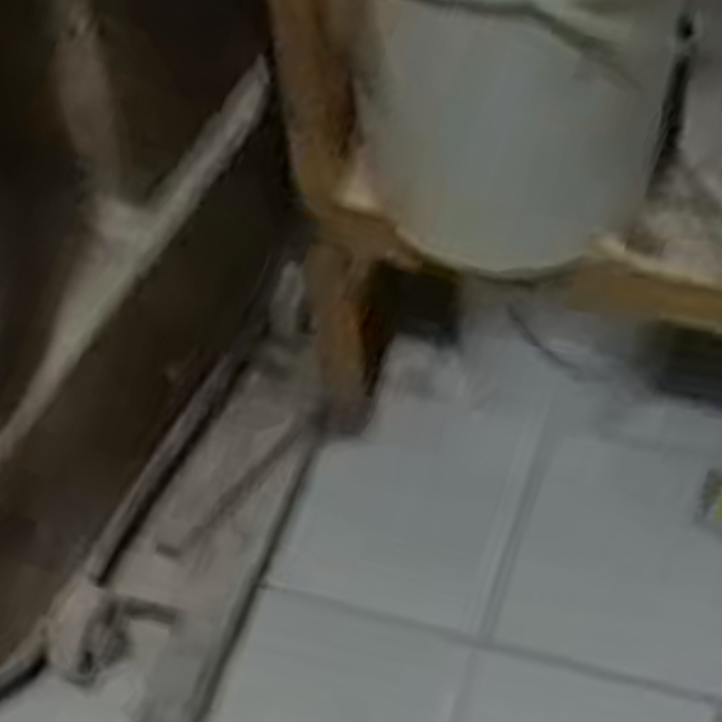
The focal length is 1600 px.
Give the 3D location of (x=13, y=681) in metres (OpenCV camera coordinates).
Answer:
(-0.329, 0.304, 1.517)

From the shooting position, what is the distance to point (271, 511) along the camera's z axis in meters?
1.724

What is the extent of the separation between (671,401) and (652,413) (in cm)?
2.7

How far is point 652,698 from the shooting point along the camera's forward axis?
5.105 feet

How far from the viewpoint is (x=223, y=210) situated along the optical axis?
167.2cm

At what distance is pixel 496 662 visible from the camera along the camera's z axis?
1554 mm

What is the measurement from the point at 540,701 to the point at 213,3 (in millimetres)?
728

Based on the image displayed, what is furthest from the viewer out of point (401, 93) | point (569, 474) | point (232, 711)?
point (569, 474)

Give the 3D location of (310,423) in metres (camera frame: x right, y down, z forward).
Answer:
(-0.054, 0.068, 1.737)

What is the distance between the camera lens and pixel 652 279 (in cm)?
138.7

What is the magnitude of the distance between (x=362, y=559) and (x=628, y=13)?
684 mm

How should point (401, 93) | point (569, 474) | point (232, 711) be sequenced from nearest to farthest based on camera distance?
point (401, 93), point (232, 711), point (569, 474)

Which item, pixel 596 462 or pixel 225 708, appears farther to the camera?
pixel 596 462

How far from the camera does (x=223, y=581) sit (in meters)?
1.693

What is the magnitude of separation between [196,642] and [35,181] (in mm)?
465

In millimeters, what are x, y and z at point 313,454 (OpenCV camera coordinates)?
(-52, 103, 1748)

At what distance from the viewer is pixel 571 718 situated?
1.534 metres

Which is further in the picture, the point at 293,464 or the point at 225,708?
the point at 293,464

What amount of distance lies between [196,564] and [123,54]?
1.697 ft

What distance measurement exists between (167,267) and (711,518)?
0.624 metres

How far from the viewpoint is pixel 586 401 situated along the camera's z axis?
1.811 m

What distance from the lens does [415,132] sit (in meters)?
1.313

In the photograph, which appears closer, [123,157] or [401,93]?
[401,93]
